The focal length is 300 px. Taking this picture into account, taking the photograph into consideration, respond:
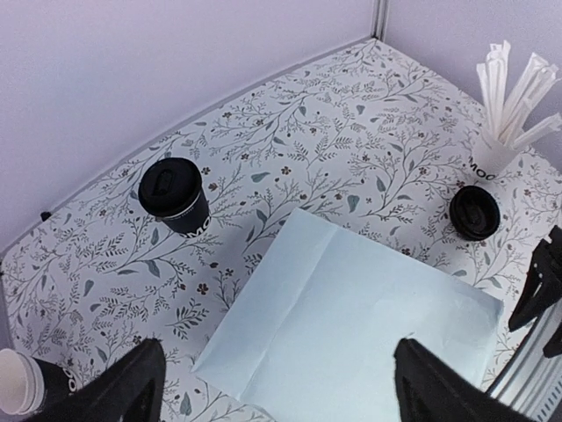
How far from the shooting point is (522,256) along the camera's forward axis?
1.262ft

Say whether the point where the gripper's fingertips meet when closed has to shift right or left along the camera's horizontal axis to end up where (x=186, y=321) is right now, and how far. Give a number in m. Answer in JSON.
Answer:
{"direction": "left", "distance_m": 0.129}

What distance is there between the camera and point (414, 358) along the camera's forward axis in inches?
3.07

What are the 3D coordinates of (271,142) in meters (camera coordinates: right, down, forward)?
(-0.012, -0.117, 0.540)

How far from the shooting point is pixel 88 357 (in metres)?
0.36

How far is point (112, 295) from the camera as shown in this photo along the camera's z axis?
1.347 ft

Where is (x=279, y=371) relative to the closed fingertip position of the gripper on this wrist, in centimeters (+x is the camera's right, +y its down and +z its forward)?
(0.1, 9.3, 14.3)

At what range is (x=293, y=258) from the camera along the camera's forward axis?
296mm

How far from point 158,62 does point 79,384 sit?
567 mm

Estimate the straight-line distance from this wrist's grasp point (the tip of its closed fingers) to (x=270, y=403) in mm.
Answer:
178

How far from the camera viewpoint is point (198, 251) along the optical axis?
0.44 metres

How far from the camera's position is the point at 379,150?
514 mm

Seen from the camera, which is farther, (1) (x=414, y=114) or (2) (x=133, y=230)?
(1) (x=414, y=114)

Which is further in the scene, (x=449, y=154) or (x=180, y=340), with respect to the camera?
(x=449, y=154)

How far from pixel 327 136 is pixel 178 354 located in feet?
1.45

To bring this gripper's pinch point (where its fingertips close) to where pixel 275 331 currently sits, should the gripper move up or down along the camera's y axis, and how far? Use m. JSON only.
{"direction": "down", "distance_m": 0.060}

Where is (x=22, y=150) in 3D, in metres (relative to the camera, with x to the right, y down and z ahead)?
(-0.471, -0.103, 0.404)

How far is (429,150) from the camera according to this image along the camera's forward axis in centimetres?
50.7

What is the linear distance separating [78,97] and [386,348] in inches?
22.99

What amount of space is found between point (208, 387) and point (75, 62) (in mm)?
537

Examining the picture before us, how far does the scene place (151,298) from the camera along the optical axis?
407 mm

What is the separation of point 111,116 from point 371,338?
0.56 m

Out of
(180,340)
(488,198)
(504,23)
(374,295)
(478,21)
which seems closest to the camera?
(374,295)

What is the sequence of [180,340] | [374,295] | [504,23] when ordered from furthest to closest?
[504,23] → [180,340] → [374,295]

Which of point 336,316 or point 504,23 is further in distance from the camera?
point 504,23

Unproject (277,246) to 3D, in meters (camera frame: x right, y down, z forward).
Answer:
(-0.001, 0.041, 0.307)

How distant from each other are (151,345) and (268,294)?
0.20 m
